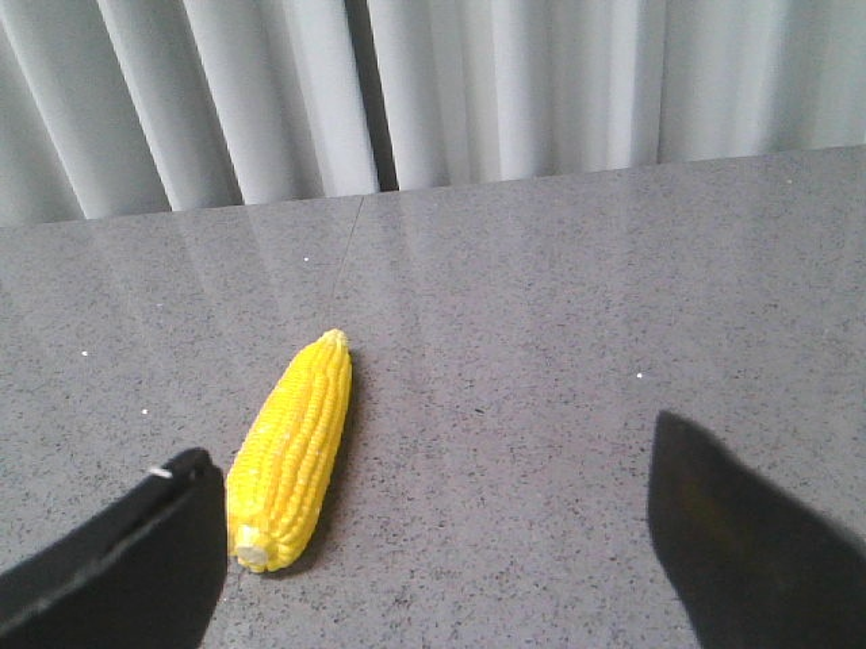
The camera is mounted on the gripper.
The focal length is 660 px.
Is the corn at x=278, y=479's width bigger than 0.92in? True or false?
true
